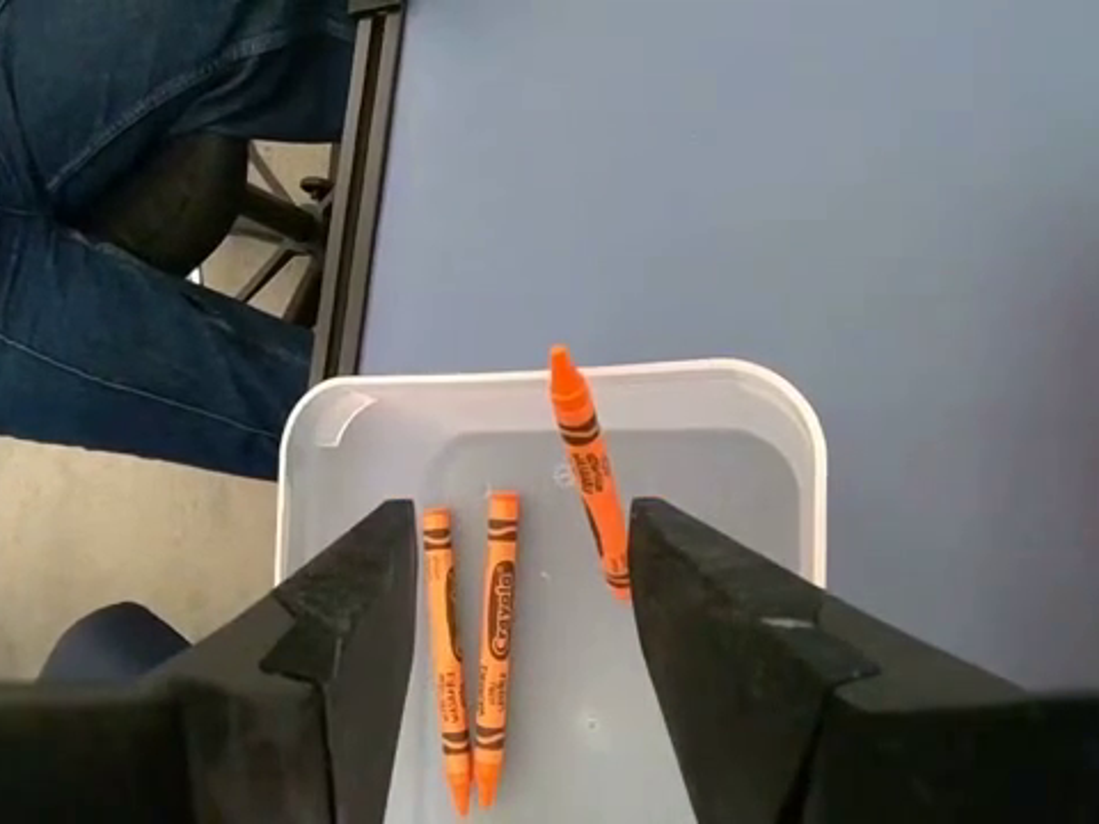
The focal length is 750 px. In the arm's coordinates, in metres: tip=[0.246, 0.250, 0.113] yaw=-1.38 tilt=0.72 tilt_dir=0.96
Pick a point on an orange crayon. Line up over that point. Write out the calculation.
Orange crayon: at (575, 410)
Going straight down, the gripper lands at: (702, 525)
Gap right in the image ≈ -0.008 m
Gap up in the image ≈ 0.023 m
Image right, in the arm's axes = (cos(yaw), sin(yaw)) = (cos(-1.38), sin(-1.38)) = (0.190, -0.982)
Image up, in the arm's axes = (-sin(yaw), cos(yaw)) = (0.982, 0.190)
Move = gap right · image right + gap up · image up = -0.008 · (0.190, -0.982) + 0.023 · (0.982, 0.190) = (0.021, 0.012) m
New position = tip + move = (0.246, 0.250) + (0.021, 0.012) = (0.267, 0.262) m
Distance to move = √(0.021² + 0.012²) = 0.024 m
Already lined up (within 0.02 m)? 0.024 ≥ 0.02, so no
